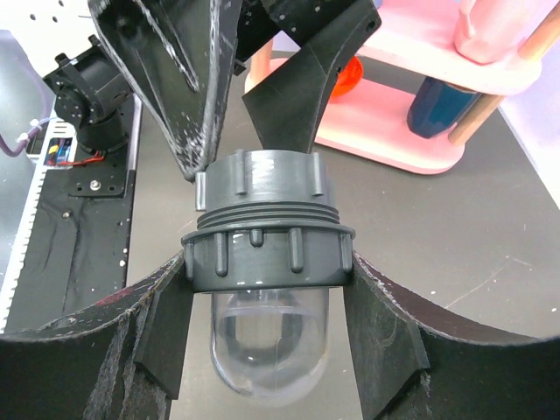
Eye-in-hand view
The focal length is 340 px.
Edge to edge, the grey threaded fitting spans 51 mm.
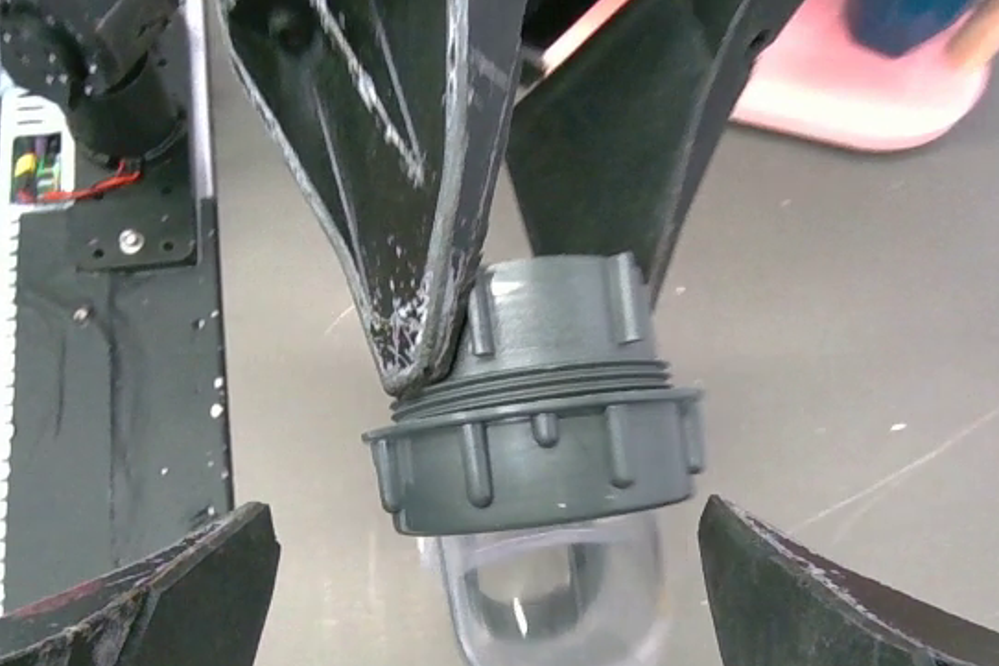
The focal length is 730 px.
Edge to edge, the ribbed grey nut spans 50 mm.
